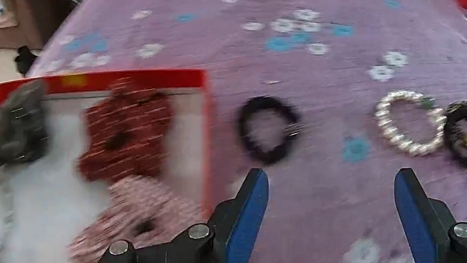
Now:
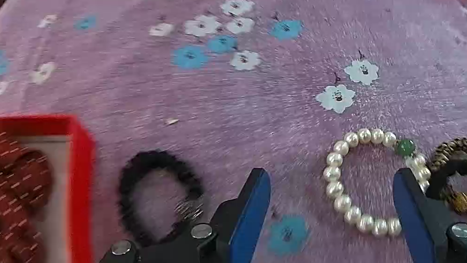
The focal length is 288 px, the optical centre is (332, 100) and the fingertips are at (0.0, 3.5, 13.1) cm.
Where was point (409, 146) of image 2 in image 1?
[431, 102]
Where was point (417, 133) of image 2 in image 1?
[436, 97]
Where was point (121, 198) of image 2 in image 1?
[240, 126]
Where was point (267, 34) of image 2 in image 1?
[330, 33]
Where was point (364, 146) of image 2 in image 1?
[400, 101]
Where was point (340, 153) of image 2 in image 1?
[385, 104]
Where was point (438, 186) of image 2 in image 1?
[451, 125]
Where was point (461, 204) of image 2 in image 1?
out of view
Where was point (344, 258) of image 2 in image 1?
[392, 166]
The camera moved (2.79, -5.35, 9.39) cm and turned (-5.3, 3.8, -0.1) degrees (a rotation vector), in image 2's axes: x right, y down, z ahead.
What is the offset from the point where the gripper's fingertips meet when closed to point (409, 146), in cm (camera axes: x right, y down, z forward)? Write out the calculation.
Match in image 1: (431, 102)
Lens distortion: small
With the camera's turn undone = (431, 102) rotated by (5.3, -3.8, 0.1) degrees = (410, 76)
Parallax in y = 76 - 146 = -70 px
Pixels from centre = 76 - 100 = -24 px
Depth = (focal length · move down - pixels from centre · move ahead) / parallax = (288 · (-5.35) - (-24) · 9.39) / (-70) = (-1540.8 - (-225.36)) / (-70) = -1315.44 / (-70) = 18.8 cm
Right of the camera ≈ 5.3 cm
Down from the camera ≈ 3.1 cm
Offset = (right, down, depth) - fingertips = (5.3, 3.1, 18.8) - (0.0, 3.5, 13.1) = (5.3, -0.4, 5.7) cm
Would the fingertips close on that exact spot? no
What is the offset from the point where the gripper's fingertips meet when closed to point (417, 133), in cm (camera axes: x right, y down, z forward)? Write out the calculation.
Match in image 1: (436, 97)
Lens distortion: small
With the camera's turn undone = (436, 97) rotated by (5.3, -3.8, 0.1) degrees = (415, 71)
Parallax in y = 71 - 133 = -62 px
Pixels from centre = 71 - 100 = -29 px
Depth = (focal length · move down - pixels from centre · move ahead) / parallax = (288 · (-5.35) - (-29) · 9.39) / (-62) = (-1540.8 - (-272.31)) / (-62) = -1268.49 / (-62) = 20.5 cm
Right of the camera ≈ 6.3 cm
Down from the camera ≈ 2.4 cm
Offset = (right, down, depth) - fingertips = (6.3, 2.4, 20.5) - (0.0, 3.5, 13.1) = (6.3, -1.1, 7.4) cm
Would the fingertips close on that exact spot? no
